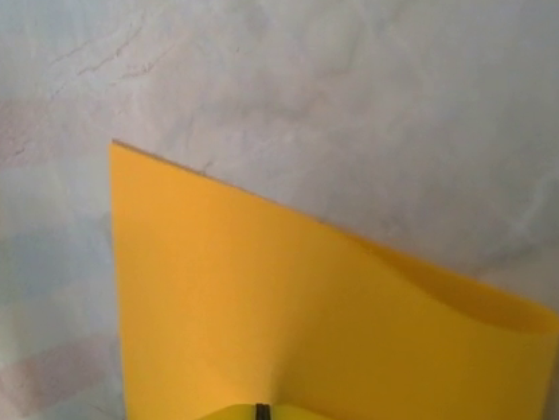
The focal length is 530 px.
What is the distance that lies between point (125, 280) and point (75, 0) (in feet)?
0.205

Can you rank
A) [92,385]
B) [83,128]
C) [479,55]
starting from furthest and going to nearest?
[92,385], [83,128], [479,55]

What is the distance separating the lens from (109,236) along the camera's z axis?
125 mm

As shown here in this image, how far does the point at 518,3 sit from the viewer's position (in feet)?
0.173

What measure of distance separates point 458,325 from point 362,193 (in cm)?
2.0

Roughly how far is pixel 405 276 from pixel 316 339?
0.021 m

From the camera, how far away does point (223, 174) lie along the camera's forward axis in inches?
3.53

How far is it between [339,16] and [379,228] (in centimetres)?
2.7

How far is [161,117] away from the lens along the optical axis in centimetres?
9.9

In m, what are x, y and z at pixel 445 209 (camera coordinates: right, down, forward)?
(0.019, 0.000, 0.063)

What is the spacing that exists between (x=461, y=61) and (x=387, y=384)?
0.044m

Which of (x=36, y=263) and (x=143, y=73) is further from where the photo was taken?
(x=36, y=263)

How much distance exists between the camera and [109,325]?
0.136 metres

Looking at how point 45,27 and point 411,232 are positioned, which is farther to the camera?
point 45,27

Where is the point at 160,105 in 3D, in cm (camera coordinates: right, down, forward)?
(-2.2, -1.9, 9.8)

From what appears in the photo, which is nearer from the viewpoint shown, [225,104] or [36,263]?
[225,104]

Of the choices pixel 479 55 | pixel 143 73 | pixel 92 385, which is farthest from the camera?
pixel 92 385

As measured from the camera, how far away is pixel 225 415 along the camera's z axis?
0.082 m

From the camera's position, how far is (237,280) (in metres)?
0.093

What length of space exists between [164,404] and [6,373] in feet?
0.459

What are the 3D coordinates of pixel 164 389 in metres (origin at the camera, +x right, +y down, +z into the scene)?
(-0.027, 0.042, 0.121)

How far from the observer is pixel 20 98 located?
0.144m

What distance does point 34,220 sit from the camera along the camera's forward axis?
15.8cm
